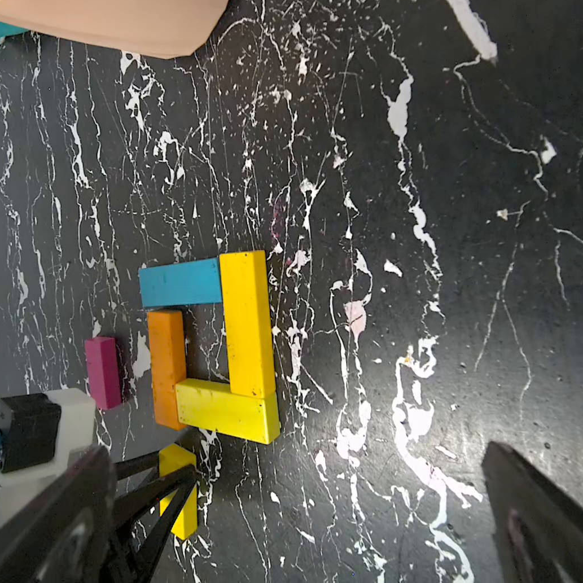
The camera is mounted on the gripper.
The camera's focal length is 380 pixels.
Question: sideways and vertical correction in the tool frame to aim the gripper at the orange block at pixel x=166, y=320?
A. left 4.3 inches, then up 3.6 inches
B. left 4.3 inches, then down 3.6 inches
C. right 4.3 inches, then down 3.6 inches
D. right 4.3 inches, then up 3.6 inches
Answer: B

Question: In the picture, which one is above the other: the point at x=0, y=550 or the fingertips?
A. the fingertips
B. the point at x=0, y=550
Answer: A

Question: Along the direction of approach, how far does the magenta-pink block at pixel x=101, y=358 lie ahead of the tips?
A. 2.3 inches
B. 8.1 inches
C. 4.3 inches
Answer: B

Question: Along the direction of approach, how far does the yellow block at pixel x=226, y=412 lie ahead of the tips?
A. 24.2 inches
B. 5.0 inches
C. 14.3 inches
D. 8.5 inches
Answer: B

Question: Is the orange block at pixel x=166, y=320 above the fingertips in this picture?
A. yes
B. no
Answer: A

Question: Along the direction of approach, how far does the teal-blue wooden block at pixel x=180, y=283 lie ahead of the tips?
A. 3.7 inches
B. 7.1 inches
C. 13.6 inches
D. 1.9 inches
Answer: B

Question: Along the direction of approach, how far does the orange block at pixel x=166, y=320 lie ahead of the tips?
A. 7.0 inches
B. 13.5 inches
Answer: A

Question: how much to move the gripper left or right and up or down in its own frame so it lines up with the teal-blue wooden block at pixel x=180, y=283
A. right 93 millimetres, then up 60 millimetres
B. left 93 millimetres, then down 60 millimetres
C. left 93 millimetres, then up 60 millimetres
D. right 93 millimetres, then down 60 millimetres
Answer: B

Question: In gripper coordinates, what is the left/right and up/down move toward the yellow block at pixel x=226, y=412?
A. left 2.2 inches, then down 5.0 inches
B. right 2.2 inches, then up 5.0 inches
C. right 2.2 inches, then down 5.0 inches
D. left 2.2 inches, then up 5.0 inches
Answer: A

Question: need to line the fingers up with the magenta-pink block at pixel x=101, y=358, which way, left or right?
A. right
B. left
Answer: B

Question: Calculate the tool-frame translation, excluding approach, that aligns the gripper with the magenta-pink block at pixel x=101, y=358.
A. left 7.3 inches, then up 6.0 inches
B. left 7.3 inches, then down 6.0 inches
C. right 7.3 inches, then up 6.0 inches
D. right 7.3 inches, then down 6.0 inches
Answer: B

